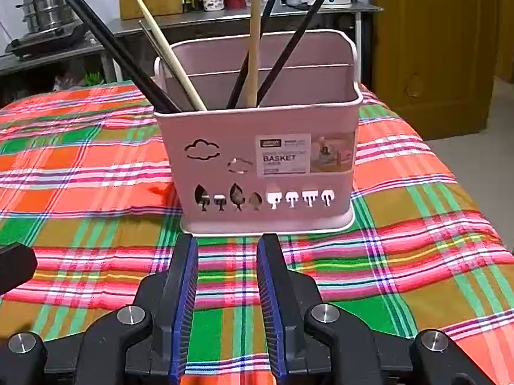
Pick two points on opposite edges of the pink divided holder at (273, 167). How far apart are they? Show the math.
True size ≈ 13.5 cm
Opposite edges: (163, 139), (356, 128)
Apparent size = √((356 - 163)² + (139 - 128)²) = 193 px
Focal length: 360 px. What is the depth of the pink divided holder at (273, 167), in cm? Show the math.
Distance from the camera = focal length · true size / apparent size = 360 · 13.5 / 193 = 25.2 cm
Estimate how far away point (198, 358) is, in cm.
18.8
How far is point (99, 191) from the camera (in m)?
0.368
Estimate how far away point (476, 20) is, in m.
1.418
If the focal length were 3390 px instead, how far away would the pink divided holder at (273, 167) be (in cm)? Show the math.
Distance from the camera = focal length · true size / apparent size = 3390 · 13.5 / 193 = 237.1 cm
